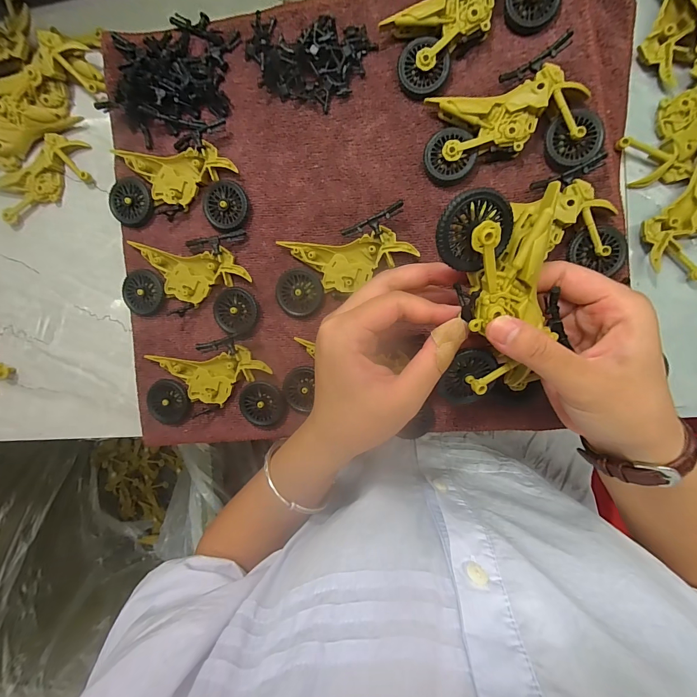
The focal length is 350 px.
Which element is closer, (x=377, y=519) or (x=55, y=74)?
(x=377, y=519)

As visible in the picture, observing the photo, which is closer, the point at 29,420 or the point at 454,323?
the point at 454,323

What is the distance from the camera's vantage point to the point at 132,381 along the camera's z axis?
306mm

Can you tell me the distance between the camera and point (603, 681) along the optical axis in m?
0.146

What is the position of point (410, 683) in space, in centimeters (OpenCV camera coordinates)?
(2.5, 13.6, 14.2)

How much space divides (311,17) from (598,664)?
0.429 metres

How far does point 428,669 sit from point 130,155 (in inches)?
15.11

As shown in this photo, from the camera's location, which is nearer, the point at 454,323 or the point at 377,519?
the point at 454,323

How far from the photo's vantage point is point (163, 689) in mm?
151

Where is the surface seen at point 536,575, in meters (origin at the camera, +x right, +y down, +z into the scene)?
(0.101, 0.121, 0.187)

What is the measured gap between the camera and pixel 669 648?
0.514 feet

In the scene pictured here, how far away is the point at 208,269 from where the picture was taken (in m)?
0.285

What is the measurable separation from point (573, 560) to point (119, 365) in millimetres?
362

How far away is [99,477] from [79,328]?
58.6cm

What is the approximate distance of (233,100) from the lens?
0.278m

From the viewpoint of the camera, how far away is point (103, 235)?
0.304 metres

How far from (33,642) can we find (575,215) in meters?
0.880

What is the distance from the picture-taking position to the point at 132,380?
0.306m

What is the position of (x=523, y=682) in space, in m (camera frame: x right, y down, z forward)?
(0.073, 0.140, 0.146)

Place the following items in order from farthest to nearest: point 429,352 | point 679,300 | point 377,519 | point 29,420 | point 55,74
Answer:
point 29,420, point 55,74, point 679,300, point 377,519, point 429,352

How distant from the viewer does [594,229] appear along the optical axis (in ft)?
0.778

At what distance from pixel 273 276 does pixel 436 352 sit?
16.0 centimetres

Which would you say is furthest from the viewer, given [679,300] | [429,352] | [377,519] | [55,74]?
[55,74]
